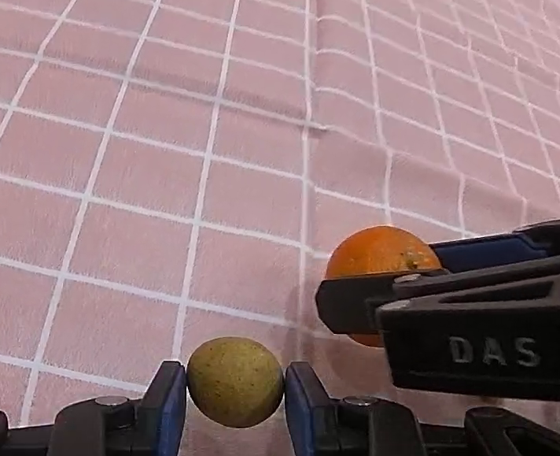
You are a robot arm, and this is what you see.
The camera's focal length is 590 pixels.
depth to the small greenish-brown fruit at (x=236, y=382) = 143 mm.
the pink checked tablecloth at (x=161, y=90) distance from viewpoint = 284 mm.
camera proximity the point at (x=89, y=350) vs the point at (x=163, y=229) = The point at (x=89, y=350).
the point at (x=315, y=50) z distance from camera = 352 mm.
the point at (x=37, y=300) or the point at (x=129, y=442) in front = The point at (x=129, y=442).
the point at (x=300, y=344) distance from lens = 230 mm.
camera range to the point at (x=392, y=391) = 232 mm.
